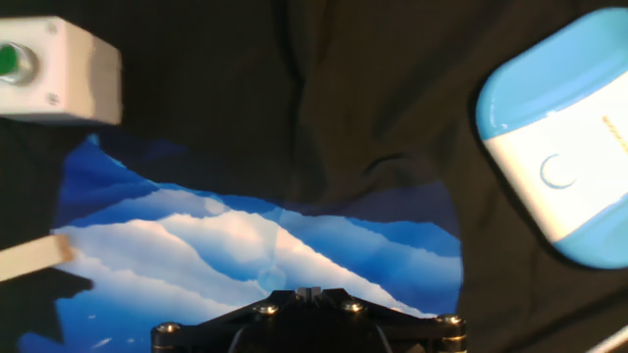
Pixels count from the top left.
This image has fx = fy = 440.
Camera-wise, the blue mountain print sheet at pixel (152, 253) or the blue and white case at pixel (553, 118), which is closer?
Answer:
The blue and white case
